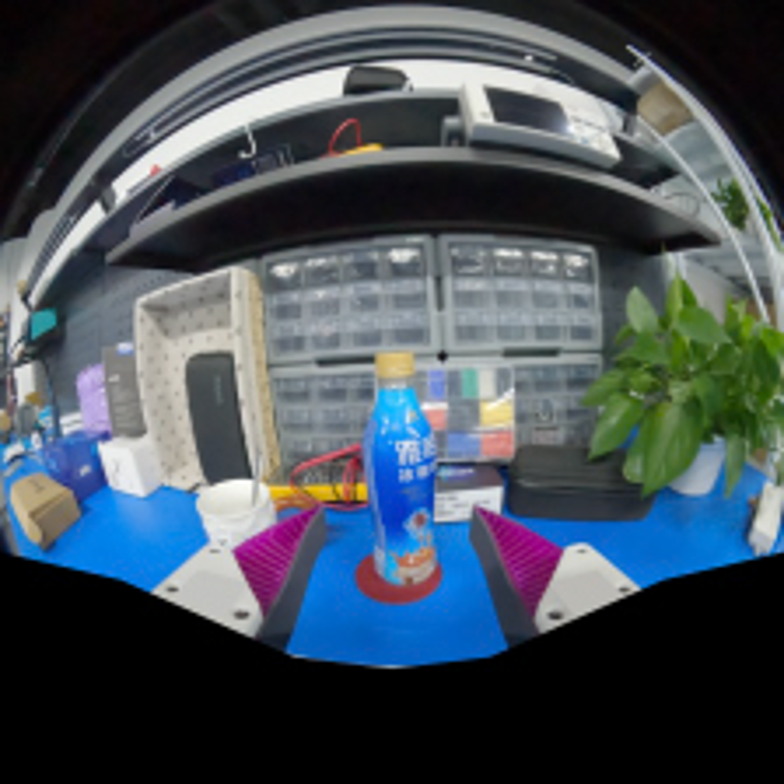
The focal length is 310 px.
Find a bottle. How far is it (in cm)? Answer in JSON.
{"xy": [397, 446], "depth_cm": 22.3}
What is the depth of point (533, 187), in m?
0.33
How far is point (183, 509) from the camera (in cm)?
37.6
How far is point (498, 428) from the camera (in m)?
0.42
